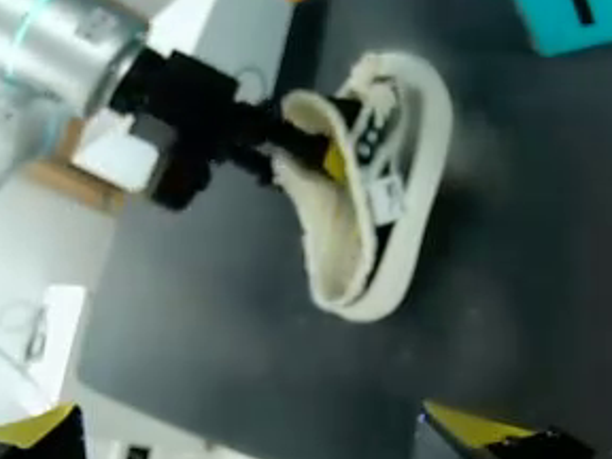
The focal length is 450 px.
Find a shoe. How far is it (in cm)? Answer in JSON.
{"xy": [362, 209], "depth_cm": 33.2}
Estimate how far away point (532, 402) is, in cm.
25.2
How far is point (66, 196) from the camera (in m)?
1.598
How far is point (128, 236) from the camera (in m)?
0.812
